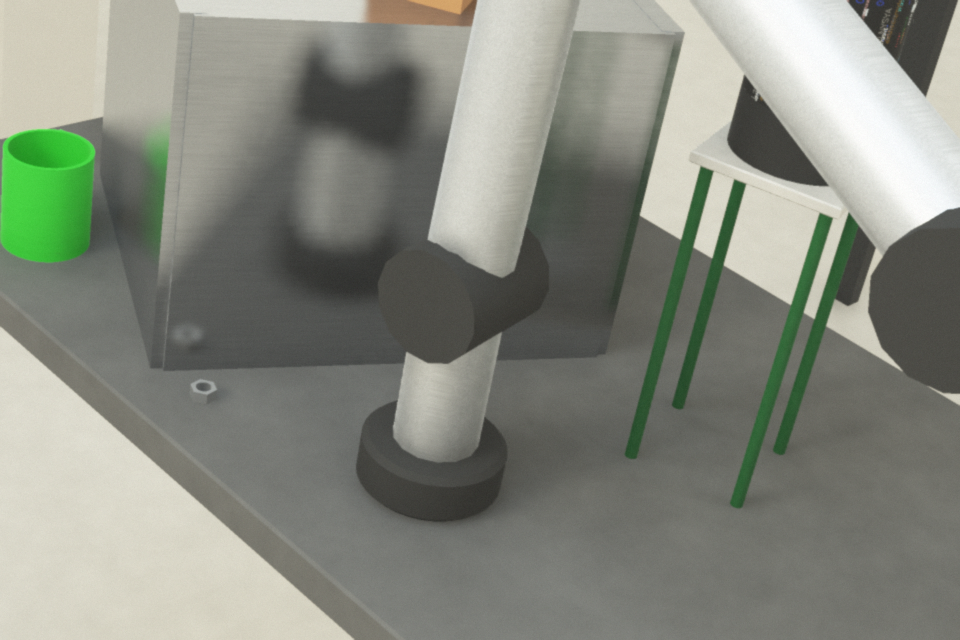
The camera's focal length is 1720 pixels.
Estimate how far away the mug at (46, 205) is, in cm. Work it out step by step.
True size: about 10.1 cm
Edge pixels: (44, 261), (49, 129)
Size in the image = sqrt((49 - 44)^2 + (261 - 129)^2) = 132 px
Distance = focal length * true size / size in the image = 1720 * 10.1 / 132 = 131.6 cm
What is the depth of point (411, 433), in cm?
108.7
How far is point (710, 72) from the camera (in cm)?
397.7
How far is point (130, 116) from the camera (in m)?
1.246
